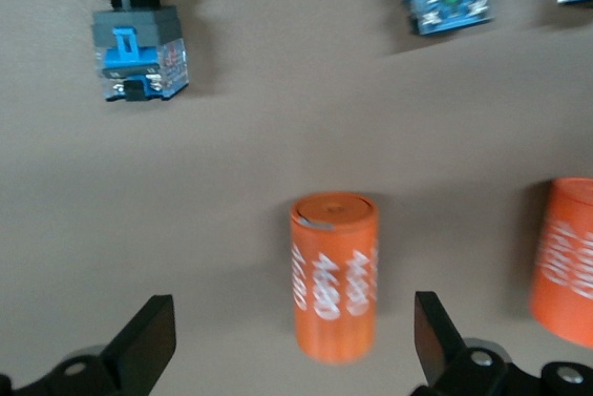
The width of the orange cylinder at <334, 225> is 1.7 inches.
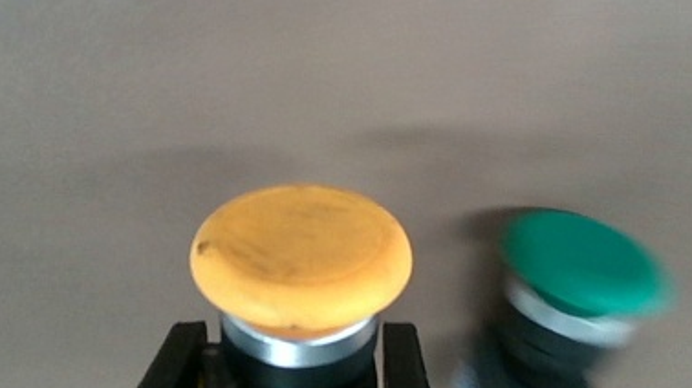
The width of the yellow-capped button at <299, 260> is 1.5 inches.
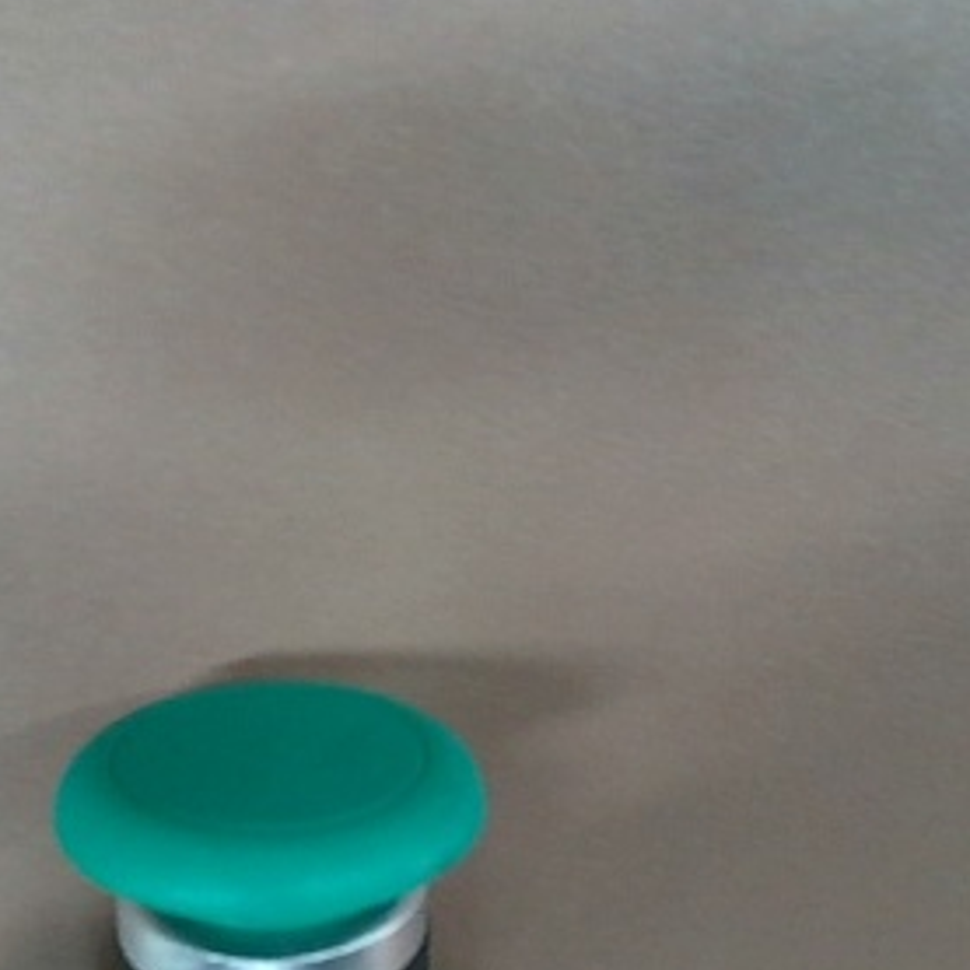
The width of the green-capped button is 1.5 inches.
